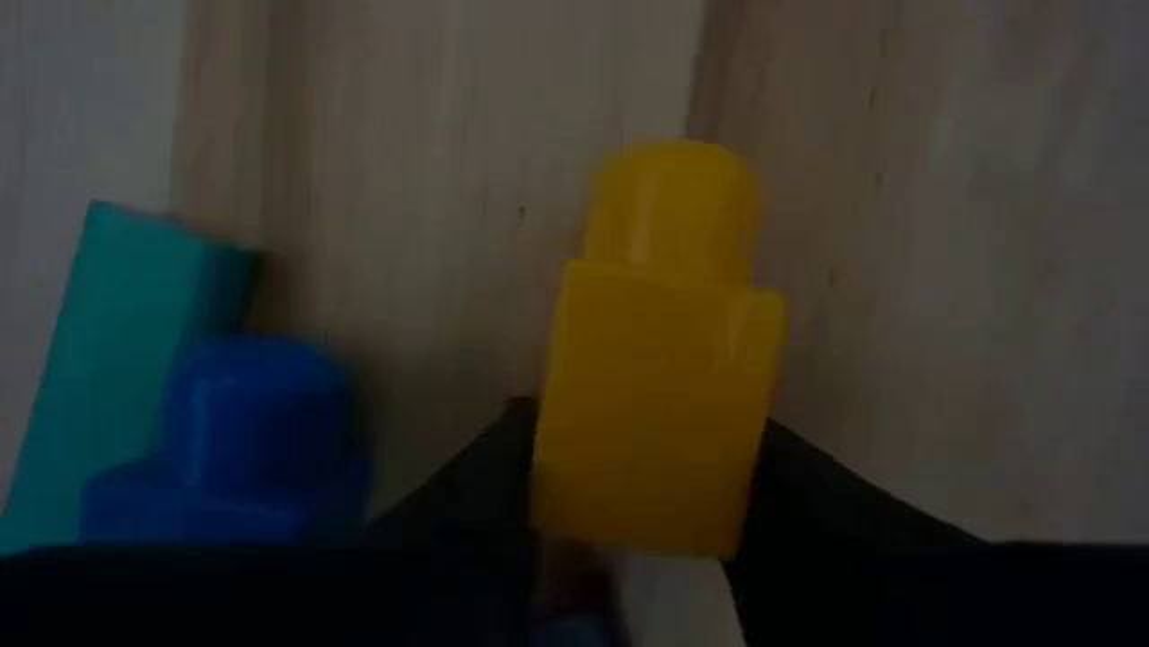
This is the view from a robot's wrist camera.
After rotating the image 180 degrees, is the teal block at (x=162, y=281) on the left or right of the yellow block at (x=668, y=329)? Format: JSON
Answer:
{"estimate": "right"}
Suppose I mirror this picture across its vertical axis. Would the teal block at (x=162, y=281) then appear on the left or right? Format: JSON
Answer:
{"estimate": "right"}
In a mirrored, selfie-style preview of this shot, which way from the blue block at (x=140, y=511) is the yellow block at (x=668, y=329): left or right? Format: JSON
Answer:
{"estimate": "left"}
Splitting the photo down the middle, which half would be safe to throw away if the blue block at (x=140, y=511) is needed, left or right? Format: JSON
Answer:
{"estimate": "right"}
